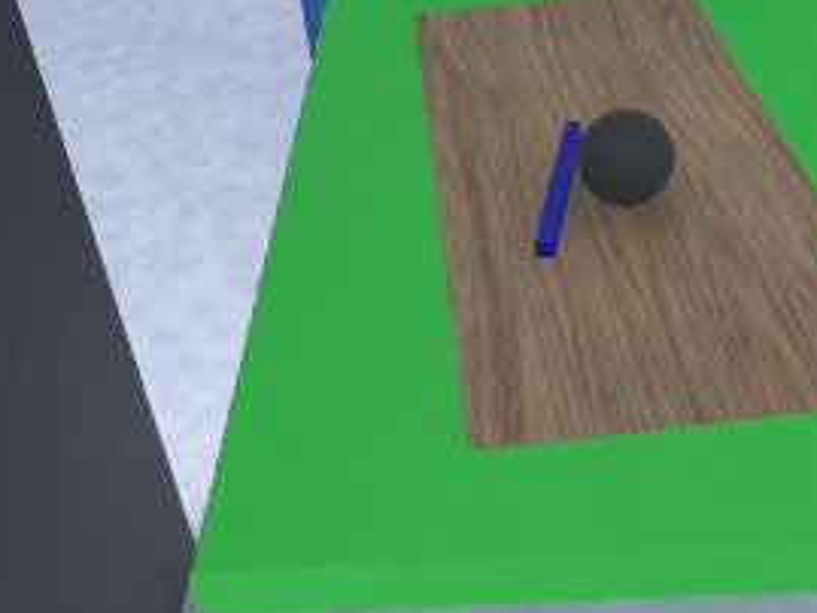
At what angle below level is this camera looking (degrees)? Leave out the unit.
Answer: 37
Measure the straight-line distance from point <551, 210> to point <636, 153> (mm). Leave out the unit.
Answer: 59
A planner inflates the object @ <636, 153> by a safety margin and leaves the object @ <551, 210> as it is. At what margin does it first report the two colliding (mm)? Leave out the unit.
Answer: 10
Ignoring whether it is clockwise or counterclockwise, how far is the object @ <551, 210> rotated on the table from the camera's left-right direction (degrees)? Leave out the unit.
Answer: 77
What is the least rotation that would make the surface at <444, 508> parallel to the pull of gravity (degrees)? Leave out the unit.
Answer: 90
